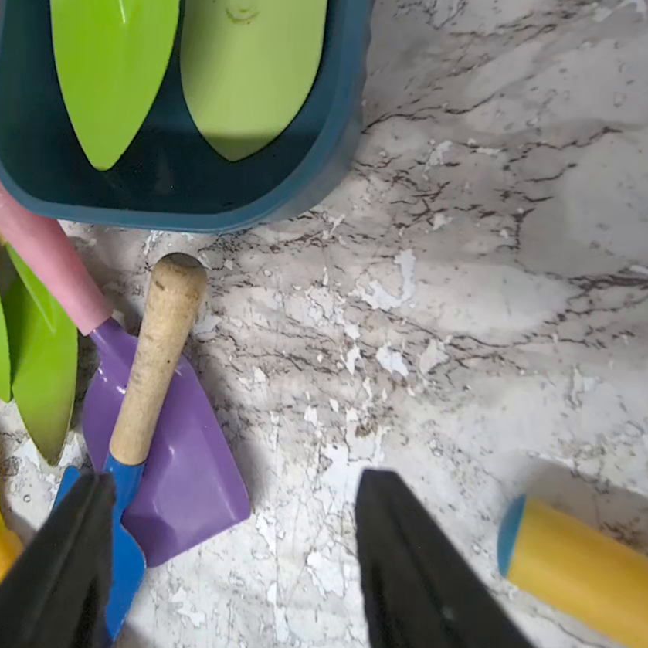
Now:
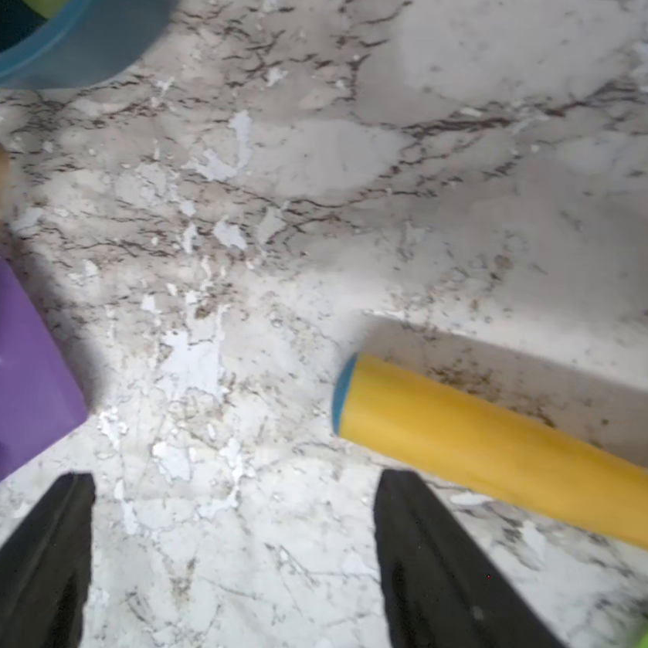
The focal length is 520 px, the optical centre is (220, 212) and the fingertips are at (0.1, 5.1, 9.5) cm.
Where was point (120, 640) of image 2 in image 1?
out of view
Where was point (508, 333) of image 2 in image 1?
out of view
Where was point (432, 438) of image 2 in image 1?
[611, 600]
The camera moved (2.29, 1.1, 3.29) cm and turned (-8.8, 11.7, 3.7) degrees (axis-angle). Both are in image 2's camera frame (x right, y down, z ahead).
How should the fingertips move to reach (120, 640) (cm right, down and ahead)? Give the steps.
Match in image 1: out of view, so can't triangulate
Depth ~ 20.2 cm
Right of the camera ~ -3.9 cm
Down from the camera ~ 15.6 cm
From the fingertips = (right, down, depth) - fingertips = (-3.9, 15.6, 20.2) - (0.1, 5.1, 9.5) = (-4.0, 10.5, 10.7) cm
Is that point where the fingertips would close? no
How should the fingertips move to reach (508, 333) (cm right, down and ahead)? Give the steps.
Match in image 1: out of view, so can't triangulate
Depth ~ 16.4 cm
Right of the camera ~ 9.1 cm
Down from the camera ~ 3.6 cm
From the fingertips = (right, down, depth) - fingertips = (9.1, 3.6, 16.4) - (0.1, 5.1, 9.5) = (9.0, -1.5, 6.9) cm
Is that point where the fingertips would close? no
